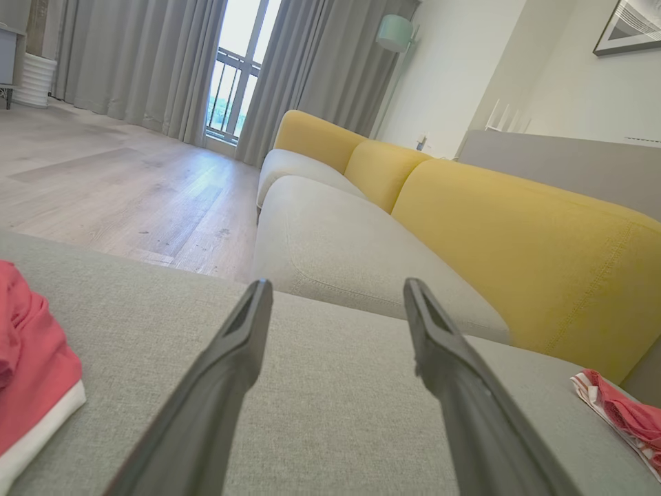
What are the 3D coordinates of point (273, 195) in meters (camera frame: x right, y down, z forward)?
(-0.209, -0.192, 1.260)

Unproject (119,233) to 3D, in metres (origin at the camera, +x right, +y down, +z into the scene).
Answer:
(-0.749, -0.050, 1.196)

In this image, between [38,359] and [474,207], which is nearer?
[38,359]

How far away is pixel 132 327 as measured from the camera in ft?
0.884

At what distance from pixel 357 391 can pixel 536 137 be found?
1473mm

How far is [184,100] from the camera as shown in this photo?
327.7 cm

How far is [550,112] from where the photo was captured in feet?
5.480

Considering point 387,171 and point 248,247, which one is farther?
point 387,171

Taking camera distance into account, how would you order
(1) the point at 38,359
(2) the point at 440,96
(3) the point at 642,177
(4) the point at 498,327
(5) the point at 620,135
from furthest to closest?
(2) the point at 440,96 → (5) the point at 620,135 → (3) the point at 642,177 → (4) the point at 498,327 → (1) the point at 38,359

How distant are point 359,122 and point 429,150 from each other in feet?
5.221

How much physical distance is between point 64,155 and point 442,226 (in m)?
1.916

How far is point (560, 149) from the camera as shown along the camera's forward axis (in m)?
1.231

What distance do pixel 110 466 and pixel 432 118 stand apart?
8.158 feet

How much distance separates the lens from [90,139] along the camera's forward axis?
2232mm

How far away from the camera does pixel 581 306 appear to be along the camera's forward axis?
69.5cm

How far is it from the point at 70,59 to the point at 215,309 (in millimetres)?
3809

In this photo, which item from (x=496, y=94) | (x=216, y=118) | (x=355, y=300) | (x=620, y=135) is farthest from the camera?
(x=216, y=118)

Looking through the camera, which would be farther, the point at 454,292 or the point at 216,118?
the point at 216,118

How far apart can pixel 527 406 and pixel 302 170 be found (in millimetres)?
1647

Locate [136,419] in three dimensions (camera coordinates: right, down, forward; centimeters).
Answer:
(-11.7, 10.3, 19.6)

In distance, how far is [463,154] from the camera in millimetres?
1842

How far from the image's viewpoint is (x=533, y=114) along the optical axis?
5.861 ft

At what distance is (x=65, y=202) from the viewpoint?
127.3cm
